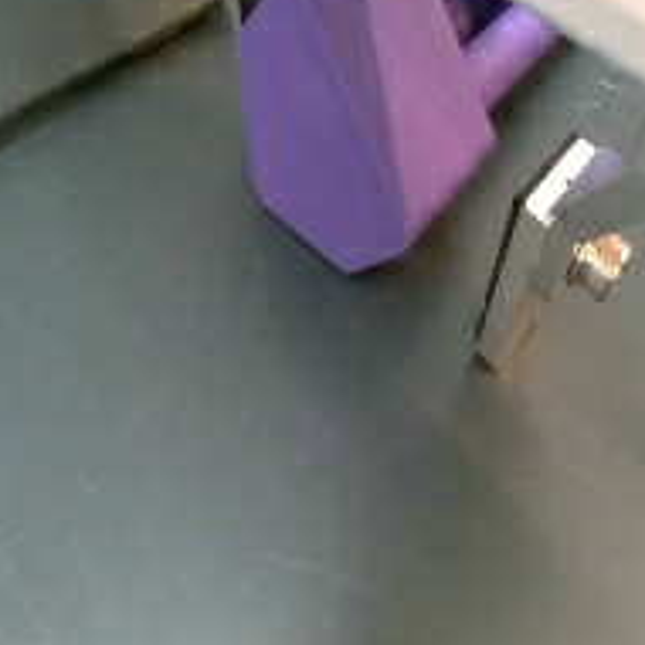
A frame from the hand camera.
<question>Along the viewing direction, how far away is point 32,578, in centimeters?</question>
<answer>10.6</answer>
<question>Quick one: depth of point 263,297, in centimeters?</question>
<answer>14.0</answer>
<question>Need to know the nearer one: point 235,300 or point 449,456.</question>
<answer>point 449,456</answer>
<question>Estimate the camera's range to point 280,320. In centimeters, please.</question>
<answer>13.6</answer>
<question>What distance is point 524,405 from the camera at, in centimeters?</question>
<answer>12.3</answer>
<question>Say the depth of point 164,419. In centimeters, please.</question>
<answer>12.3</answer>
